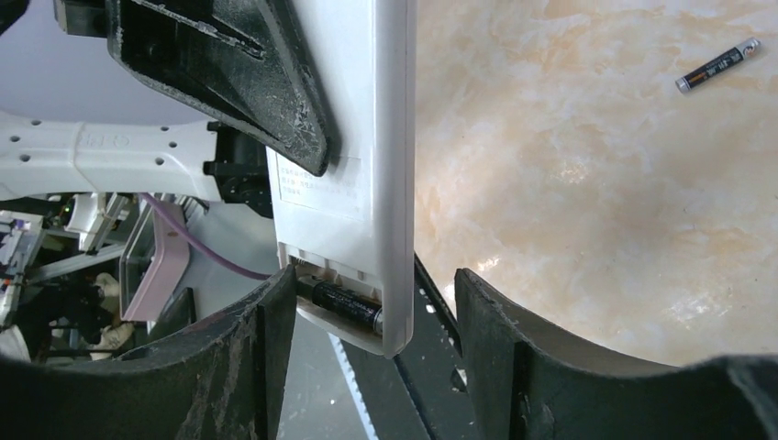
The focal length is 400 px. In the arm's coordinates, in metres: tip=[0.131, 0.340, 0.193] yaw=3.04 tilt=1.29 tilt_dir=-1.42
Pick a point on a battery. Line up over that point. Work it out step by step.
Battery: pixel (741, 52)
Spot straight below the gripper: (378, 277)
Error right in the image ≈ 0.137 m
Error up in the image ≈ 0.145 m
Image right, in the arm's axes = (cos(yaw), sin(yaw)) = (cos(3.04), sin(3.04)) = (-0.995, 0.101)
Image up, in the arm's axes = (-sin(yaw), cos(yaw)) = (-0.101, -0.995)
Move = error right × image right + error up × image up = 0.137 × (-0.995, 0.101) + 0.145 × (-0.101, -0.995) = (-0.151, -0.130) m
New position = tip + move = (0.131, 0.340) + (-0.151, -0.130) = (-0.020, 0.210) m
Distance to move = √((-0.151)² + (-0.130)²) = 0.199 m
Lined up before moving (within 0.02 m)? 0.199 ≥ 0.02, so no
